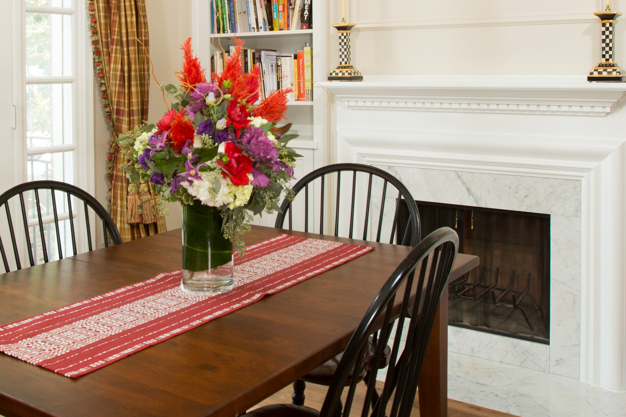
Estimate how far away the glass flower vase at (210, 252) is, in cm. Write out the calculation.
Edge pixels: (207, 205), (207, 293)
Real size ≈ 22.2 cm
Size in pixels = 293 - 205 = 88 px
Focal length ≈ 760 px
Distance from the camera = focal length · real size / size in pixels = 760 · 22.2 / 88 = 191.7 cm
